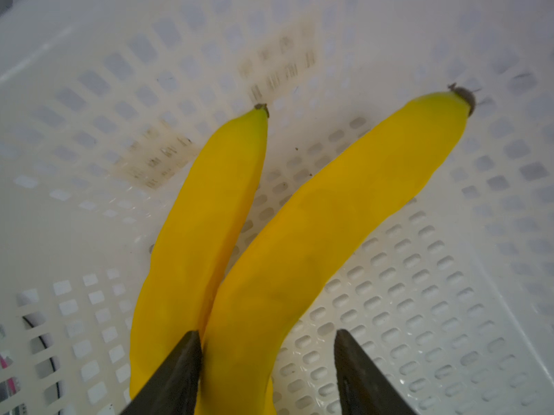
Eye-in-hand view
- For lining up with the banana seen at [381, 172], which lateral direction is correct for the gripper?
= right
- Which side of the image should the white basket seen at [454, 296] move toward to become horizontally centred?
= left
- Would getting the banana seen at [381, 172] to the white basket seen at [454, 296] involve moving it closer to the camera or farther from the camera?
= farther
